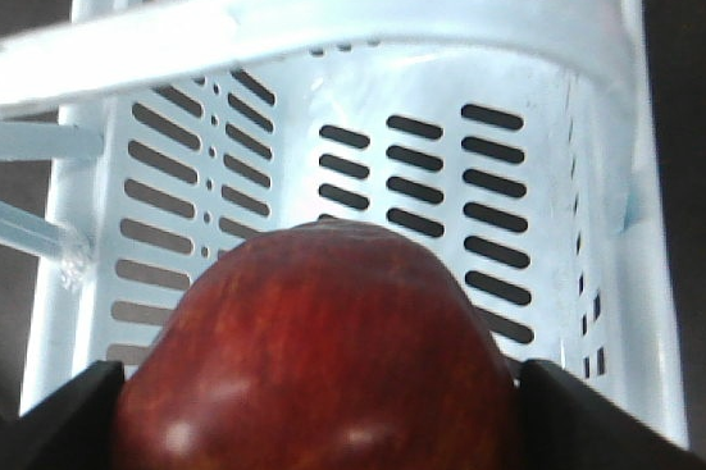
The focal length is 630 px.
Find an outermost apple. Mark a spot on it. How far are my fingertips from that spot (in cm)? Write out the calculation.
Where the fingertips would meet: pixel (323, 409), depth: about 12.0 cm
Outermost apple: pixel (318, 413), depth: about 8.9 cm
Ahead = object depth - fingertip depth = 8.9 - 12.0 = -3.1 cm
Right of the fingertips: about -0.1 cm
Down from the fingertips: about -0.7 cm
Total distance = sqrt(ahead^2 + right^2 + down^2) = sqrt((-3.1)^2 + (-0.1)^2 + (-0.7)^2) = 3.2 cm
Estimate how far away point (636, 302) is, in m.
0.170
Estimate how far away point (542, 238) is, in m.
0.321
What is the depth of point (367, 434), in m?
0.088
